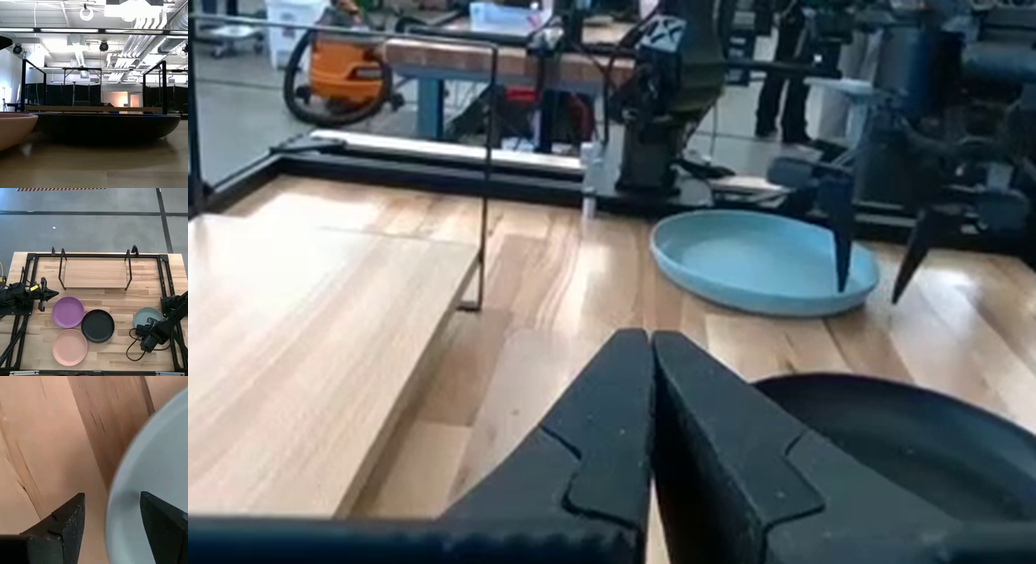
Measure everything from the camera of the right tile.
(1) right shift needed to reach the black plate @ (943, 469)?
Solution: yep
(2) What is the distance between the camera and the black plate @ (943, 469)? Use a full sentence.
Solution: The black plate @ (943, 469) lies at roughly 16.0 inches from the camera.
(3) The black plate @ (943, 469) - up or down from the gripper axis in the wrist image? Use a full sentence.
Solution: Seen from the hand camera, aiming at the black plate @ (943, 469) calls for a shift down.
